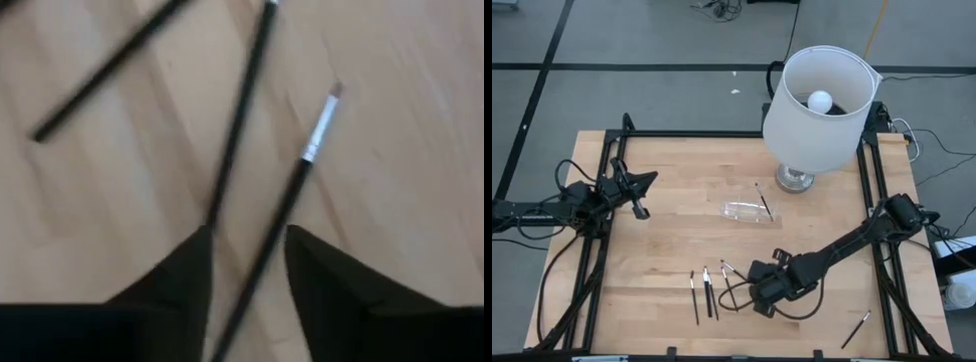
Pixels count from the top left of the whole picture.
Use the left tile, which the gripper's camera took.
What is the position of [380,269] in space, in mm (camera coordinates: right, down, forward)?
(59, 38, 144)

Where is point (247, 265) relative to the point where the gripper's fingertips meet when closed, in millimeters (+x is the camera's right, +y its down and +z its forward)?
(1, 19, 35)

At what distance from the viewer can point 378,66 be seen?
143 mm

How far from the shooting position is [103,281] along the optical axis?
14.6 cm

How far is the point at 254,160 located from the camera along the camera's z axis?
0.14 meters

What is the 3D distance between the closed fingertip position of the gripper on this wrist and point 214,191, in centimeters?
3.9

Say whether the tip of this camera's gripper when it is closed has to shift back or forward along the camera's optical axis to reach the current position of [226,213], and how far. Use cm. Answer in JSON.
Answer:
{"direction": "forward", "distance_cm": 3.5}

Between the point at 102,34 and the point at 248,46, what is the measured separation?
0.07m

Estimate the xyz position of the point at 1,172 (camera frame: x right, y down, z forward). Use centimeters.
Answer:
(-11.5, -0.4, 14.6)

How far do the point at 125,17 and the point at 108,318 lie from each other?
0.15 m

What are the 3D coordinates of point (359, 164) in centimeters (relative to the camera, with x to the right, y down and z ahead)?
(5.0, -0.7, 14.3)

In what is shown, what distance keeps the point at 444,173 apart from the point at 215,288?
109mm

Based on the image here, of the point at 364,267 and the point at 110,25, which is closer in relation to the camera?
the point at 364,267

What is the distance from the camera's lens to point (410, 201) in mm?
143

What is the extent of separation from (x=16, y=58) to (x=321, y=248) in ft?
0.52

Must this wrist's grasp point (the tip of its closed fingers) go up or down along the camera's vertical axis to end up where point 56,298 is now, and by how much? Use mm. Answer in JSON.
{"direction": "down", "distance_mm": 37}

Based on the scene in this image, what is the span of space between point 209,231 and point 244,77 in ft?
0.26

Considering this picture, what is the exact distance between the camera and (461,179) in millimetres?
143

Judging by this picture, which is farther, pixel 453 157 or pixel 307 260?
pixel 453 157

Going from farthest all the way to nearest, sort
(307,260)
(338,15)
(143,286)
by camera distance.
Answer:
(338,15) → (307,260) → (143,286)

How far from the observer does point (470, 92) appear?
14.2cm

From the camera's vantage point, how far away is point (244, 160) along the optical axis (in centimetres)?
14.4

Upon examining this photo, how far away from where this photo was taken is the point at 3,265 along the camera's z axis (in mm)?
146

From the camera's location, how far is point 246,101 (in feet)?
0.47

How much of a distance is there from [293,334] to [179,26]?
14.6cm

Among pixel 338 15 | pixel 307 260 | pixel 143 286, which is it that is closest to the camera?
pixel 143 286

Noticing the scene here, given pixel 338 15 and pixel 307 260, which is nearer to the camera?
pixel 307 260
